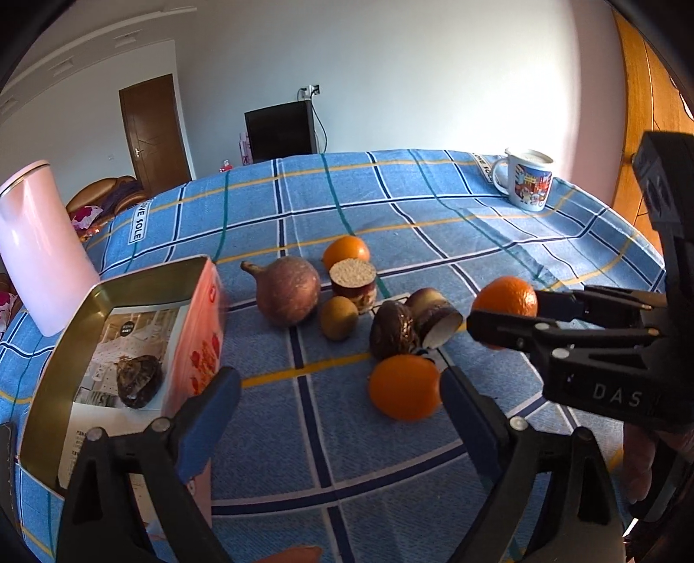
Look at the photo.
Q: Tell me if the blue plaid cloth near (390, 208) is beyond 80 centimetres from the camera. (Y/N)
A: N
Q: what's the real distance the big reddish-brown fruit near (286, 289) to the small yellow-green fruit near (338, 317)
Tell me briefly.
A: Around 3.9 centimetres.
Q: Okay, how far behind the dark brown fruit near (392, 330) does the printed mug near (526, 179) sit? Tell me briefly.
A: It's 17.9 centimetres deeper.
